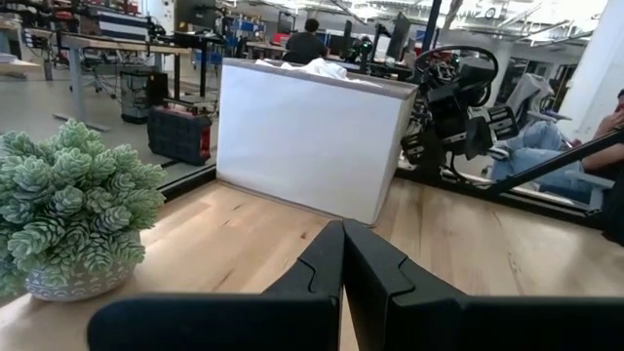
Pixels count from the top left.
How far back from the lens is the box at pixel (303, 136) in mm? Format: JSON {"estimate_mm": 483}
Depth to the spot at (219, 274), please. I need it in mm. Format: JSON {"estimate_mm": 345}
Is the spot at (40, 245) in excess of 130 millimeters from the lens? Format: JSON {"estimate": true}
distance from camera to the spot at (16, 185) in mm? Format: JSON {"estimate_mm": 219}
Which object, the spot at (207, 267) or the spot at (256, 116), has more distance to the camera? Format: JSON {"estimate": "spot at (256, 116)"}
How far is the spot at (109, 59) from me, looking through this camera in mm? Format: JSON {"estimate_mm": 3709}
depth of the spot at (130, 97)
I need it in mm. Format: JSON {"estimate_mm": 3592}
Tell me the distance between the spot at (16, 185) and the box at pixel (303, 136). I need it in mm. Format: JSON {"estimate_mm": 334}
